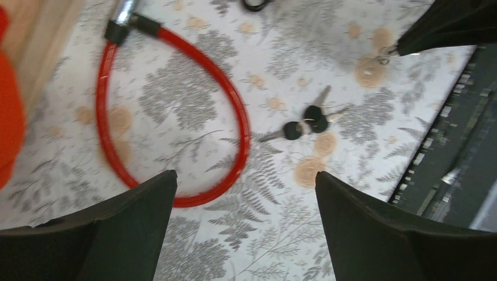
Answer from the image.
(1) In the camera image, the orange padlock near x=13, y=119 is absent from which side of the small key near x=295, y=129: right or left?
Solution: right
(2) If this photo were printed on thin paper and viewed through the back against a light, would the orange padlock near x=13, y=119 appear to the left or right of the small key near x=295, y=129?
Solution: right
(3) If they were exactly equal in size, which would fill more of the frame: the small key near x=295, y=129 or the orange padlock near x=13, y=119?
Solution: the orange padlock
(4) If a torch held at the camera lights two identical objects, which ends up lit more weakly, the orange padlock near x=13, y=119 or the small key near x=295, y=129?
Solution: the small key
